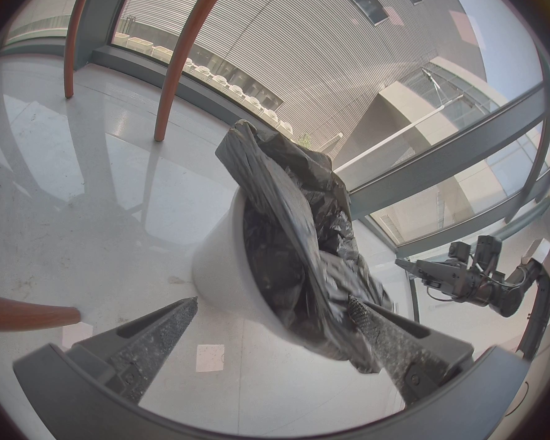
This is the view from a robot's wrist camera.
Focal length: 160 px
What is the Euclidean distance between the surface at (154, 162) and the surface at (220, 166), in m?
about 0.178 metres

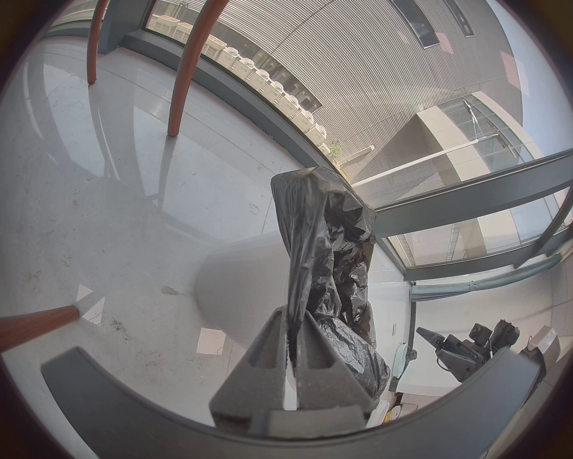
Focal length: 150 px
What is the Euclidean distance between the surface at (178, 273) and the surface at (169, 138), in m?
about 0.301 metres

